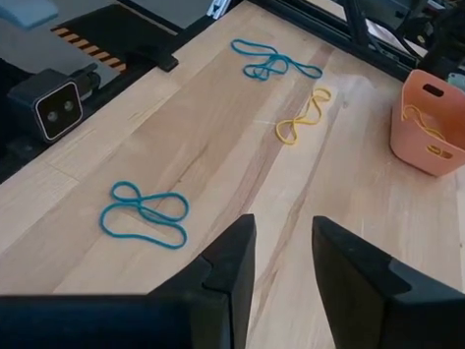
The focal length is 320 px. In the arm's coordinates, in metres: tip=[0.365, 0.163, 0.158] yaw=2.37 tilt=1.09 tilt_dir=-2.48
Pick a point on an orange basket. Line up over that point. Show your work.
Orange basket: at (435, 143)
Spot straight below the gripper: (212, 343)
Offset right in the picture ≈ 0.242 m
Offset up in the picture ≈ 0.220 m
Picture right, in the arm's axes = (cos(yaw), sin(yaw)) = (cos(2.37), sin(2.37)) = (-0.717, 0.697)
Picture up, in the arm's axes = (-sin(yaw), cos(yaw)) = (-0.697, -0.717)
Move = offset right × picture right + offset up × picture up = 0.242 × (-0.717, 0.697) + 0.220 × (-0.697, -0.717) = (-0.327, 0.011) m
Target = tip + move = (0.365, 0.163) + (-0.327, 0.011) = (0.038, 0.174) m
Distance to move = √((-0.327)² + 0.011²) = 0.327 m
Lined up before the move (within 0.02 m)? 0.327 ≥ 0.02, so no
